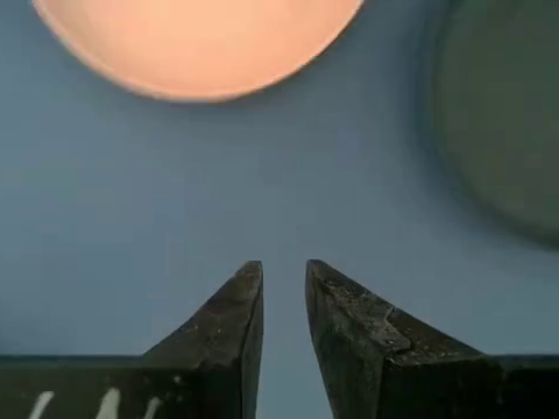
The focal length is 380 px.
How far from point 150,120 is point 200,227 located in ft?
0.236

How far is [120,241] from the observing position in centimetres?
23.2

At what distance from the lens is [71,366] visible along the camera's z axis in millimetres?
33

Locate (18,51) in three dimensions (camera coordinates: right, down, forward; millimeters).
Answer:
(-155, -94, 210)

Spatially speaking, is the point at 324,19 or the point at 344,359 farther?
the point at 324,19

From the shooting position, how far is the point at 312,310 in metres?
0.095

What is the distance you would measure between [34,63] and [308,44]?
0.161m

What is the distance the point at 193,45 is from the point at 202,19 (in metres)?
0.016

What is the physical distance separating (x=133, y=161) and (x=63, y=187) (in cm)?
4.8

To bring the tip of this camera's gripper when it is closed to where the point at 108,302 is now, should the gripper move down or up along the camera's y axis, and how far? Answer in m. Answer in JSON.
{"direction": "down", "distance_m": 0.041}

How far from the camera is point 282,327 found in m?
0.248

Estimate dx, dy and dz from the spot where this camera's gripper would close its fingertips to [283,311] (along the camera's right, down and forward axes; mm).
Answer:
(1, 46, 137)

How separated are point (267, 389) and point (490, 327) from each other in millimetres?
153

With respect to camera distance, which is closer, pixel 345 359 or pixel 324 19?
pixel 345 359

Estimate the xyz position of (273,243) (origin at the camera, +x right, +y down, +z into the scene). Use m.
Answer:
(-0.005, 0.022, 0.239)

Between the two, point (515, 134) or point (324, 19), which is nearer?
point (324, 19)

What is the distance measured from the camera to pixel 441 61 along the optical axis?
0.222m

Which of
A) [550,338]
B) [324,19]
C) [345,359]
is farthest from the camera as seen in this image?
[550,338]

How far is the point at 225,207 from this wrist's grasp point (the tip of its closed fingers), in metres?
0.130

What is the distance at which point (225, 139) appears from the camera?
22.7 cm

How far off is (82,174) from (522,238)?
10.91 inches

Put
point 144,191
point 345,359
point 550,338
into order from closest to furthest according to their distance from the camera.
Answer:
point 345,359
point 144,191
point 550,338

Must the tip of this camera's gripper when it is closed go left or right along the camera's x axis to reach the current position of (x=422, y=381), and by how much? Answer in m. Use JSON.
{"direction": "right", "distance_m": 0.017}

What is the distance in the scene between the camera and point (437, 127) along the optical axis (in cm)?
22.9

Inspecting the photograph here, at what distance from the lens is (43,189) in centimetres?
22.4

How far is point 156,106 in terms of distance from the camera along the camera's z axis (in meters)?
0.221

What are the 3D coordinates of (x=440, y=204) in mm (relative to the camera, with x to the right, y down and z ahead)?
(99, -3, 241)
